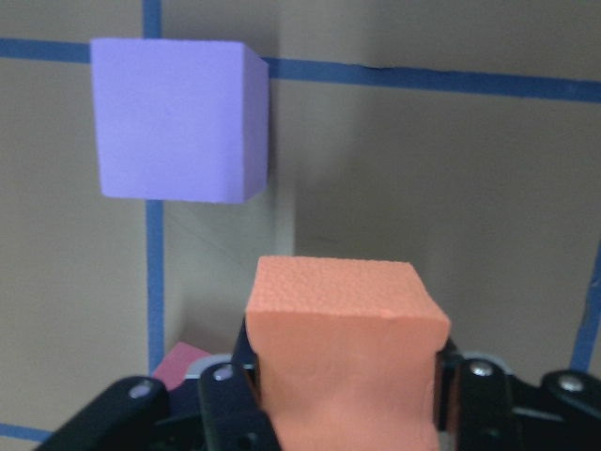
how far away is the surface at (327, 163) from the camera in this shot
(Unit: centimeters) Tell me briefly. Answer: The estimated depth of the surface at (327, 163) from the camera is 22.8 cm.
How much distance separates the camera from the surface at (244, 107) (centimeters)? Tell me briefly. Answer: From the viewpoint of this photo, the surface at (244, 107) is 17.0 cm away.
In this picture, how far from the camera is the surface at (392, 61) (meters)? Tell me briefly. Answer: Relative to the camera, the surface at (392, 61) sits at a depth of 0.214 m.
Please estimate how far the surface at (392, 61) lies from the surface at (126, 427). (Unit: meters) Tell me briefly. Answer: The distance separating the surface at (392, 61) and the surface at (126, 427) is roughly 0.190 m.
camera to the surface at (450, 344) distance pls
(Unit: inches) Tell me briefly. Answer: Along the camera's viewing axis, the surface at (450, 344) is 5.0 in out.
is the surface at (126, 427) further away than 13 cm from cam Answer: no
